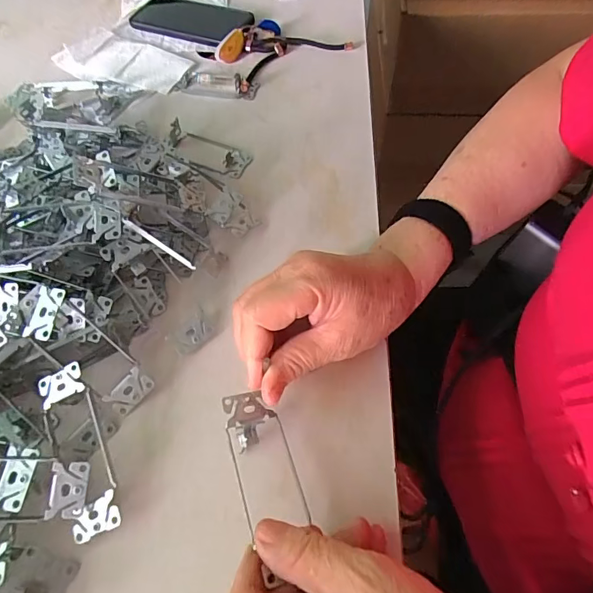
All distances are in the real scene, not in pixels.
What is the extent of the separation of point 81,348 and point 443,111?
2.644 ft

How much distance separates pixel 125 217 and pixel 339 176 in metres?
0.202

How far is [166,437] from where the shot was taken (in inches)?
11.99

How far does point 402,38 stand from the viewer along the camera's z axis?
0.719m

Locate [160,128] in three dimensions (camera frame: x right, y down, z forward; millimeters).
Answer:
(-148, -184, 448)

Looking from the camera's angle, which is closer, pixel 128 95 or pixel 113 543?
pixel 113 543

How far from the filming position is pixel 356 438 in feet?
1.005

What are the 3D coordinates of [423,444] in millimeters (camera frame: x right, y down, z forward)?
(120, 138, 424)

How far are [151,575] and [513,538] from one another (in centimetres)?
24.2

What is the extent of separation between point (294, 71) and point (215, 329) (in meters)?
0.342

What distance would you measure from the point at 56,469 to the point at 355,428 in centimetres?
19.1

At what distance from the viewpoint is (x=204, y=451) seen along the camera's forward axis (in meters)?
0.299

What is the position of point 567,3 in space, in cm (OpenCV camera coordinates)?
(43.6, -47.3, 65.2)

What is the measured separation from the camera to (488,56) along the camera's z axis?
73.6 centimetres

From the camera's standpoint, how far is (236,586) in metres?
0.228

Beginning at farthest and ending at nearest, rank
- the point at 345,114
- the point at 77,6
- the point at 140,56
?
the point at 77,6
the point at 140,56
the point at 345,114

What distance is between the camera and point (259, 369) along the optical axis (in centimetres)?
27.6

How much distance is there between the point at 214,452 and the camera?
0.980 feet

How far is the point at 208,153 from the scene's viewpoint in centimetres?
43.8

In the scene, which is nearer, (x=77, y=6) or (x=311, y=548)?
(x=311, y=548)

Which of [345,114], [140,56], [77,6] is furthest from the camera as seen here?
[77,6]

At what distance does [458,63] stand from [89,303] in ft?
2.499

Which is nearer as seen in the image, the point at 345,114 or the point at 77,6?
the point at 345,114
